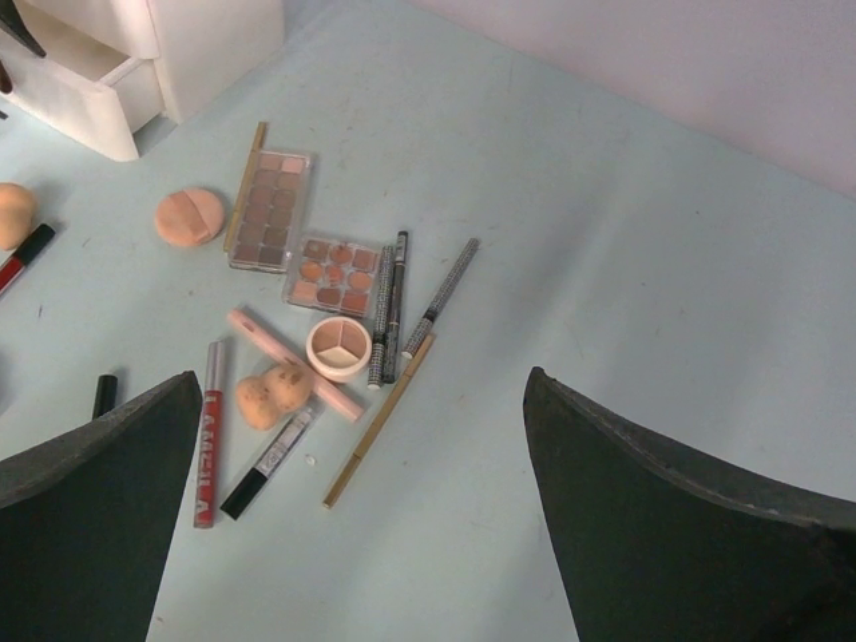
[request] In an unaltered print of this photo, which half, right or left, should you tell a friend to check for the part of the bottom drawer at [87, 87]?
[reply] Left
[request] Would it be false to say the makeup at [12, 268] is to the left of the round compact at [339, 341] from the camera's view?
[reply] No
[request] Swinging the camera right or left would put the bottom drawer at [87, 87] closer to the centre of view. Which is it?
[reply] Left
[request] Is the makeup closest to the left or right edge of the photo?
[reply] Left
